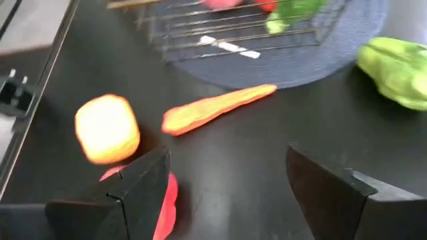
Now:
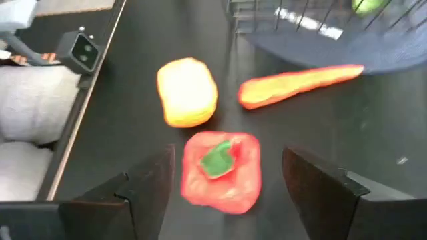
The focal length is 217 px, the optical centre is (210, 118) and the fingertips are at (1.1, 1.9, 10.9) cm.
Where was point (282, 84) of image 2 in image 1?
[202, 109]
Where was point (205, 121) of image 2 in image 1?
[131, 153]
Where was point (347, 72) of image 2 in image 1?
[262, 91]
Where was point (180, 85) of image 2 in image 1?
[97, 123]
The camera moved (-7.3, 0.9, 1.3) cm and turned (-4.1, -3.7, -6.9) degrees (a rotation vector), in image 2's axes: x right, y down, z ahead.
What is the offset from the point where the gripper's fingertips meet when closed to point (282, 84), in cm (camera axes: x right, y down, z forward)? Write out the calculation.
In image 1: (202, 109)
Lens distortion: small
With the camera's turn undone = (202, 109) rotated by (4.1, 3.7, 6.9) degrees = (218, 93)
Shift in x = 218 - 282 = -64 px
Pixels from centre = 218 - 210 = 8 px
Depth = (focal length * move right - pixels from centre * move ahead) / shift = (217 * (-7.3) - 8 * 1.3) / (-64) = (-1584.1 - 10.4) / (-64) = -1594.5 / (-64) = 24.9 cm
Right of the camera = (x - centre x) * depth / focal length = (282 - 210) * 24.9 / 217 = 8.3 cm
Down from the camera = (y - centre y) * depth / focal length = (84 - 118) * 24.9 / 217 = -3.9 cm
Offset = (right, down, depth) - fingertips = (8.3, -3.9, 24.9) - (1.1, 1.9, 10.9) = (7.2, -5.8, 14.0) cm
If I closed now, would that point be between the fingertips? no
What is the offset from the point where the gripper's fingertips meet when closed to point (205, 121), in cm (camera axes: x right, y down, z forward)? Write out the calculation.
In image 1: (131, 153)
Lens distortion: small
With the camera's turn undone = (131, 153) rotated by (4.1, 3.7, 6.9) degrees = (144, 128)
Shift in x = 144 - 205 = -61 px
Pixels from centre = 144 - 210 = -66 px
Depth = (focal length * move right - pixels from centre * move ahead) / shift = (217 * (-7.3) - (-66) * 1.3) / (-61) = (-1584.1 - (-85.8)) / (-61) = -1498.3 / (-61) = 24.6 cm
Right of the camera = (x - centre x) * depth / focal length = (205 - 210) * 24.6 / 217 = -0.6 cm
Down from the camera = (y - centre y) * depth / focal length = (121 - 118) * 24.6 / 217 = 0.3 cm
Offset = (right, down, depth) - fingertips = (-0.6, 0.3, 24.6) - (1.1, 1.9, 10.9) = (-1.7, -1.6, 13.7) cm
If I closed now, would that point be between the fingertips? no
